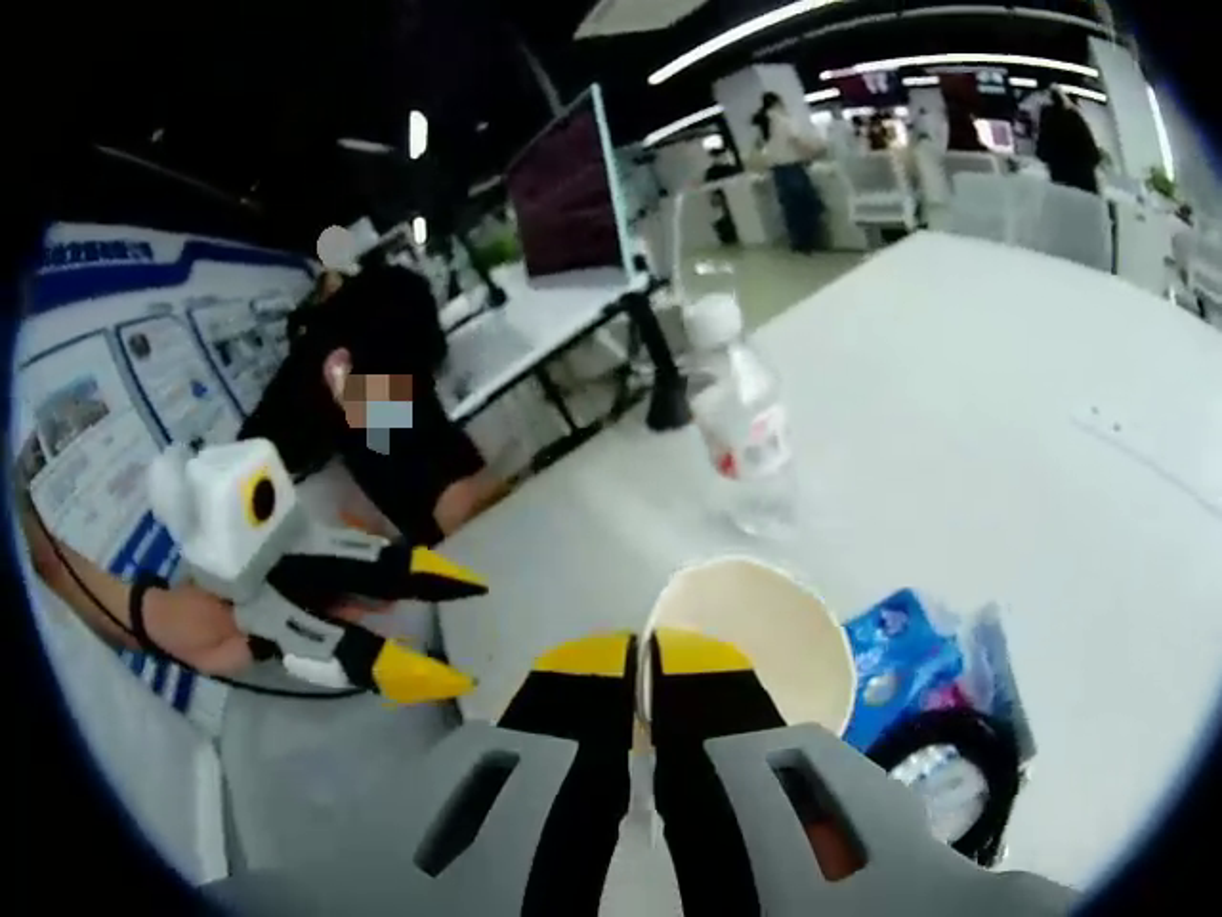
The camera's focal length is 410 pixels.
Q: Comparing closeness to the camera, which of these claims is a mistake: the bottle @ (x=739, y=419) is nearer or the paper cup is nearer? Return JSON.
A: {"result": "the bottle is nearer"}
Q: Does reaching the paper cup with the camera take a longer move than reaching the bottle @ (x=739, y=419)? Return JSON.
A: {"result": "no"}
